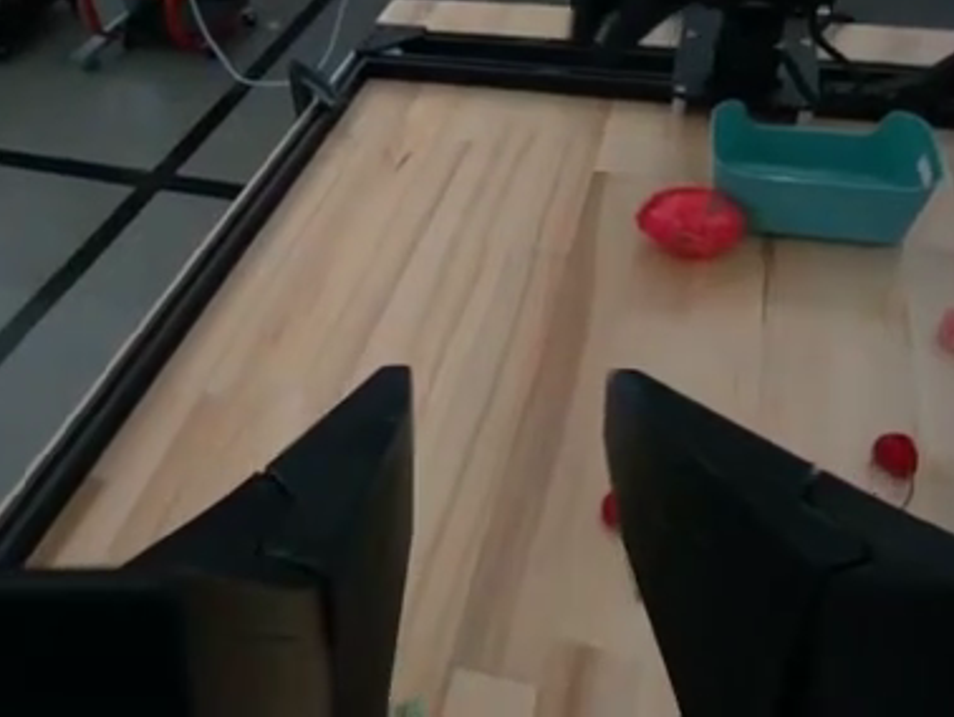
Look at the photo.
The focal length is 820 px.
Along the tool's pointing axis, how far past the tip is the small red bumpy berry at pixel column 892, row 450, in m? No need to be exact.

The small red bumpy berry at pixel column 892, row 450: 0.30 meters.

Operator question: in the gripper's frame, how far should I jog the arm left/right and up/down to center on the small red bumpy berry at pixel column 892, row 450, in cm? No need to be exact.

Aligning the claw with the small red bumpy berry at pixel column 892, row 450 in gripper coordinates takes 25 centimeters right and 20 centimeters down.

